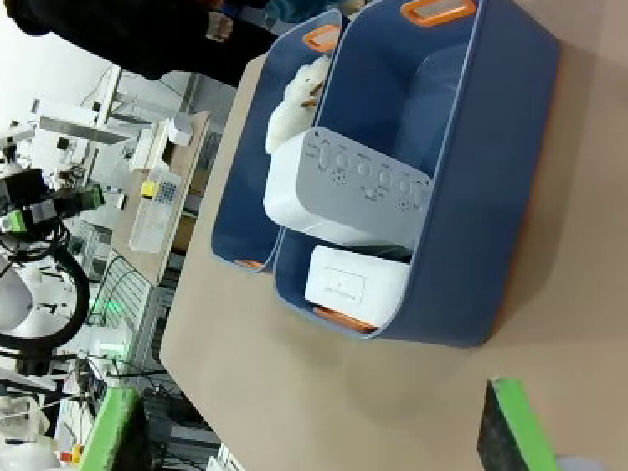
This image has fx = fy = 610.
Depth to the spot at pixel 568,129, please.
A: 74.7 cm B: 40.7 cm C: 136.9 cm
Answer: B
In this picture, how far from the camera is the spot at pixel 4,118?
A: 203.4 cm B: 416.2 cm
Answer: B
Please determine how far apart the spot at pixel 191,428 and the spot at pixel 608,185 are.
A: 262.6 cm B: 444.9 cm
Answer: A
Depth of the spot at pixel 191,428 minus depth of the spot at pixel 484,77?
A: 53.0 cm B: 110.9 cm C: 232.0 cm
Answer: C
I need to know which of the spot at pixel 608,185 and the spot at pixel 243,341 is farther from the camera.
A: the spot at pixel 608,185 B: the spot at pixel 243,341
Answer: B
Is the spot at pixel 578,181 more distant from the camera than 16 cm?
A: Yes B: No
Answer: A
